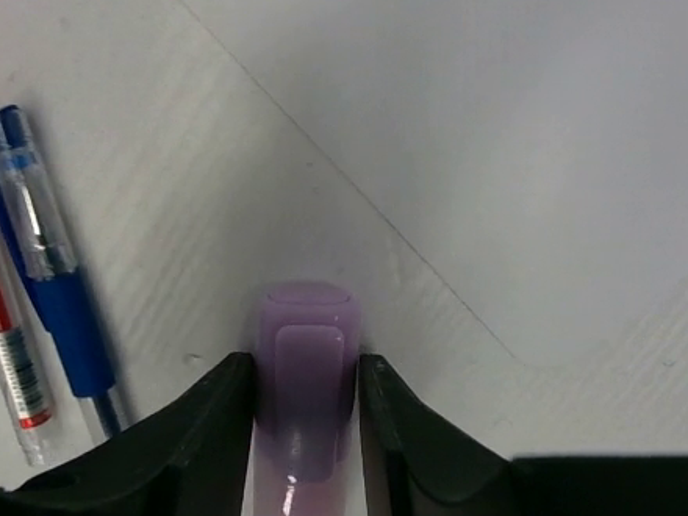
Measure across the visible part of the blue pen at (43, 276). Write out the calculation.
Physical size ≈ 1.3 cm
Edge pixels: (23, 284), (79, 264)
Size in the image = √((79 − 23)² + (284 − 264)²) = 59 px
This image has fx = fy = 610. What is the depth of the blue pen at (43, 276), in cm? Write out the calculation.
Depth = focal length × physical size ÷ size in the image = 610 × 1.3 ÷ 59 = 13.4 cm
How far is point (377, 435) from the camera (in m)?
0.10
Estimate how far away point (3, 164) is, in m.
0.13
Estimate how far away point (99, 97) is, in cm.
12.8
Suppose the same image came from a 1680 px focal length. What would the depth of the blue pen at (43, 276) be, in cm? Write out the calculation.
Depth = focal length × physical size ÷ size in the image = 1680 × 1.3 ÷ 59 = 37.0 cm
